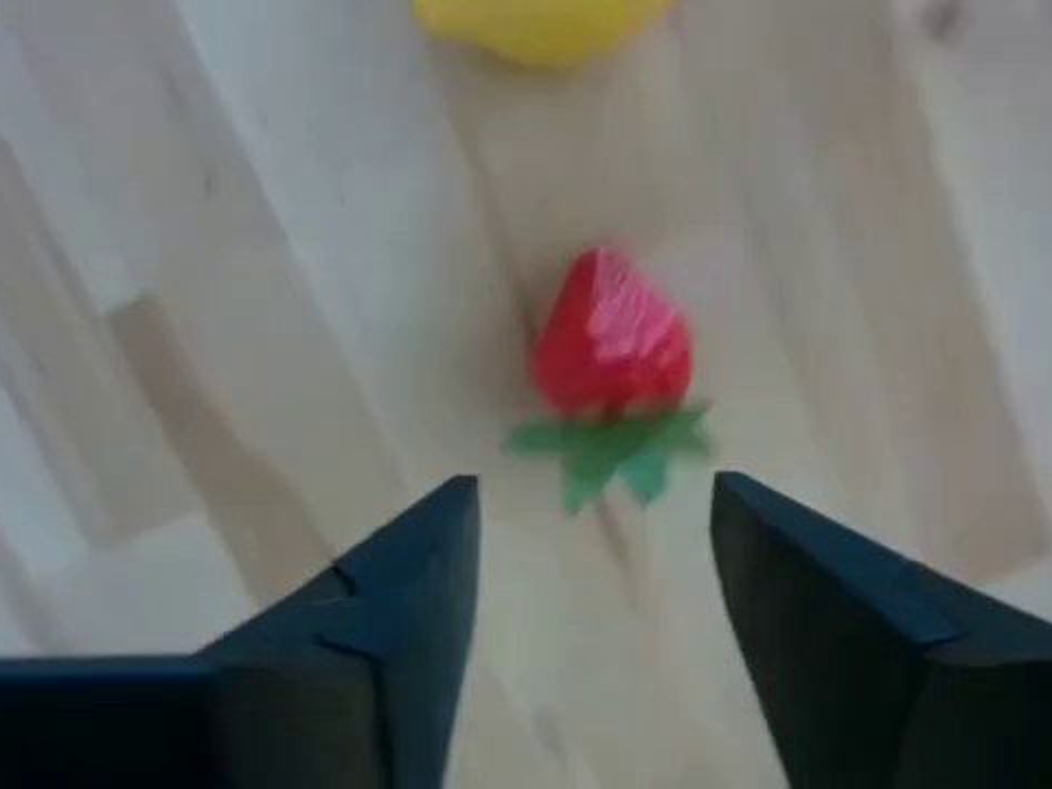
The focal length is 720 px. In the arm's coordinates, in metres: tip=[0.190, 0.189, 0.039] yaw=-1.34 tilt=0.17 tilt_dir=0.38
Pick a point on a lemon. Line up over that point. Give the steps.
Lemon: pixel (544, 40)
Spot straight below the gripper: (597, 433)
Gap right in the picture ≈ -0.011 m
Gap up in the picture ≈ 0.074 m
Picture right, in the arm's axes = (cos(yaw), sin(yaw)) = (cos(-1.34), sin(-1.34)) = (0.229, -0.973)
Picture up, in the arm's axes = (-sin(yaw), cos(yaw)) = (0.973, 0.229)
Move = gap right × picture right + gap up × picture up = -0.011 × (0.229, -0.973) + 0.074 × (0.973, 0.229) = (0.069, 0.028) m
Target = tip + move = (0.190, 0.189) + (0.069, 0.028) = (0.259, 0.217) m
Length of the move = √(0.069² + 0.028²) = 0.074 m
Lined up before the move (within 0.02 m)? 0.074 ≥ 0.02, so no
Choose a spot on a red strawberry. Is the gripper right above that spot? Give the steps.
Red strawberry: pixel (614, 351)
Spot straight below the gripper: (597, 433)
Gap right in the picture ≈ 0.002 m
Gap up in the picture ≈ 0.021 m
Picture right, in the arm's axes = (cos(yaw), sin(yaw)) = (cos(-1.34), sin(-1.34)) = (0.229, -0.973)
Picture up, in the arm's axes = (-sin(yaw), cos(yaw)) = (0.973, 0.229)
Move = gap right × picture right + gap up × picture up = 0.002 × (0.229, -0.973) + 0.021 × (0.973, 0.229) = (0.021, 0.003) m
Target = tip + move = (0.190, 0.189) + (0.021, 0.003) = (0.211, 0.192) m
Length of the move = √(0.021² + 0.003²) = 0.021 m
Lined up (within 0.02 m)? 0.021 ≥ 0.02, so no
